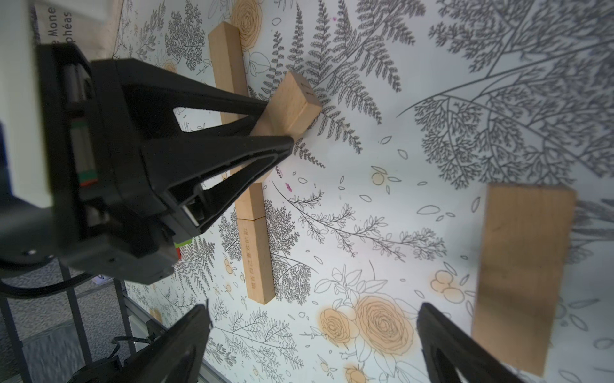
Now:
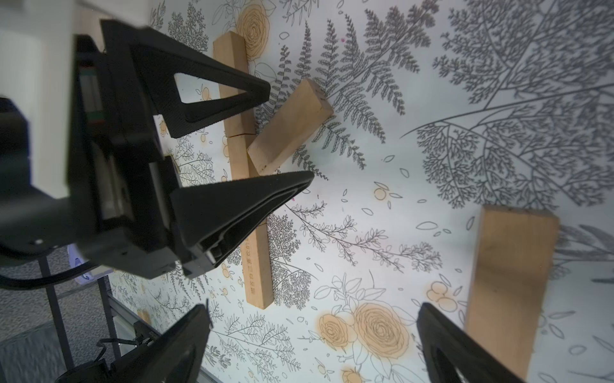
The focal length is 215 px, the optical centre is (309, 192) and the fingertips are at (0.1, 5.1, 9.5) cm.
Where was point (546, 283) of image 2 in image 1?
[564, 269]
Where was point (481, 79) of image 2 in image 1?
[482, 44]
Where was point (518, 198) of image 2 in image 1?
[528, 173]
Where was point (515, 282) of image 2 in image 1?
[527, 267]
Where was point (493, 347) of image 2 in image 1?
[502, 342]
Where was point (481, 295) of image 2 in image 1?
[488, 283]
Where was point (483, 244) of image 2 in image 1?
[489, 227]
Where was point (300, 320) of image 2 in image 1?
[301, 316]
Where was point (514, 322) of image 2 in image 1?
[527, 313]
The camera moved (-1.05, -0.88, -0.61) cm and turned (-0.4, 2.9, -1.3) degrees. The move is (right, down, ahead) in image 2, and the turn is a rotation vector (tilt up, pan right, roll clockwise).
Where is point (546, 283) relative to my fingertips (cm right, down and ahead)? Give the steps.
Match in image 1: (564, 269)
Lens distortion: small
Corrected for the turn = (564, 269) rotated by (0.4, -2.9, 1.3) degrees = (537, 268)
Parallax in y = 268 − 283 = -15 px
Pixels from centre = 268 − 192 = 76 px
Depth = (focal length × move down − pixels from centre × move ahead) / parallax = (215 × (-0.88) − 76 × (-0.61)) / (-15) = (-189.2 − (-46.36)) / (-15) = -142.84 / (-15) = 9.5 cm
Right of the camera ≈ 10.5 cm
Down from the camera ≈ 3.8 cm
From the fingertips = (right, down, depth) − fingertips = (10.5, 3.8, 9.5) − (0.1, 5.1, 9.5) = (10.4, -1.3, 0.0) cm
If I closed now, would that point be between the fingertips? no
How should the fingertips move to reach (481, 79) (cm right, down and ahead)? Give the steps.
Match in image 1: (482, 44)
Lens distortion: small
Corrected for the turn = (482, 44) rotated by (0.4, -2.9, 1.3) degrees = (469, 51)
Parallax in y = 51 − 79 = -28 px
Pixels from centre = 51 − 192 = -141 px
Depth = (focal length × move down − pixels from centre × move ahead) / parallax = (215 × (-0.88) − (-141) × (-0.61)) / (-28) = (-189.2 − 86.01) / (-28) = -275.21 / (-28) = 9.8 cm
Right of the camera ≈ 7.8 cm
Down from the camera ≈ -4.9 cm
From the fingertips = (right, down, depth) − fingertips = (7.8, -4.9, 9.8) − (0.1, 5.1, 9.5) = (7.7, -10.0, 0.3) cm
If I closed now, would that point be between the fingertips? no
